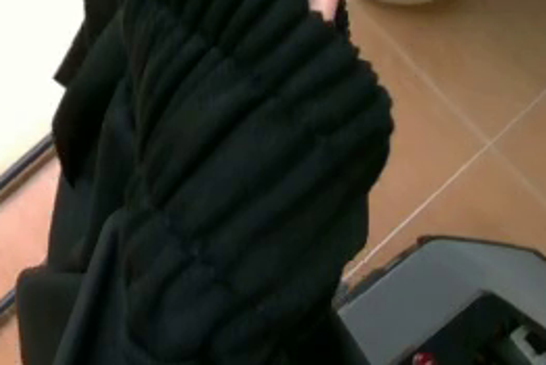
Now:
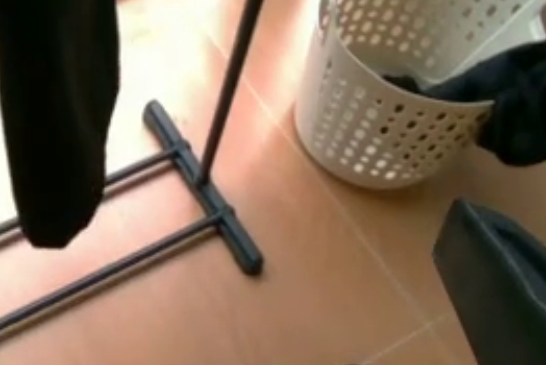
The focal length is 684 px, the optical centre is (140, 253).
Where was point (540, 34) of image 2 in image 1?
out of view
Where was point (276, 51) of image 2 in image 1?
out of view
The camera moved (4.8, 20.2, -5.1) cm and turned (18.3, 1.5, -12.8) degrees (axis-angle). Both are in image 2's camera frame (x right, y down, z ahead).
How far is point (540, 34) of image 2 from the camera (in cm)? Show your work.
Same point in image 1: out of view, so can't triangulate
Depth by eye ≈ 123.5 cm
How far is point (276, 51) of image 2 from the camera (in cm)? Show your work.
Same point in image 1: out of view, so can't triangulate
Depth by eye ≈ 149.0 cm
